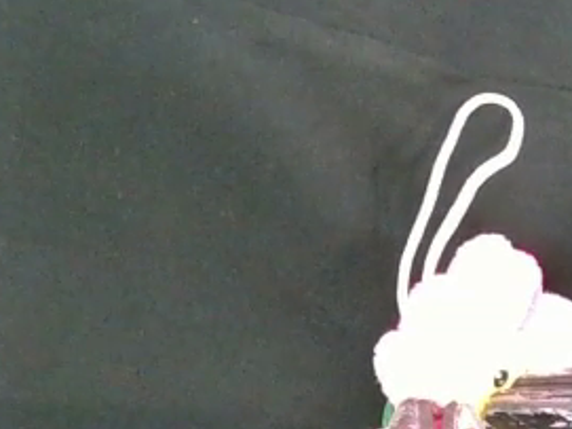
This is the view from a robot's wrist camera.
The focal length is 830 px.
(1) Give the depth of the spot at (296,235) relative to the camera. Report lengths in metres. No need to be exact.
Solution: About 0.16 metres
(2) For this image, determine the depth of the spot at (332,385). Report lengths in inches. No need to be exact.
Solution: About 6 inches
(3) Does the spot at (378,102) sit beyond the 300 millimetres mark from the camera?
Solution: No
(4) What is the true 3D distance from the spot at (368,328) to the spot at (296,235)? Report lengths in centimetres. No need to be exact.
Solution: About 2 centimetres
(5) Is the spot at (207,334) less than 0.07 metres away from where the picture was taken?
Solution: No
